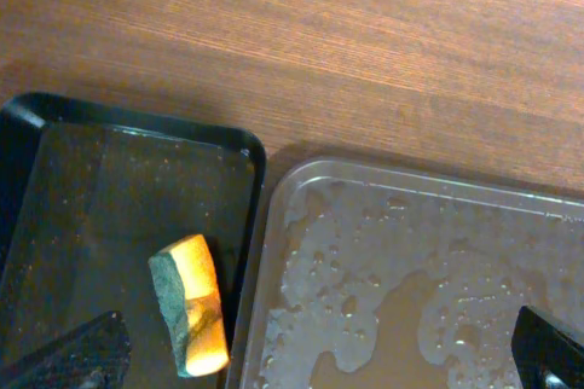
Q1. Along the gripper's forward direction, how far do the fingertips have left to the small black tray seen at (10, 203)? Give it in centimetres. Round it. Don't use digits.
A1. eighteen centimetres

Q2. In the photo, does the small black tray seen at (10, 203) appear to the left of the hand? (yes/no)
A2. yes

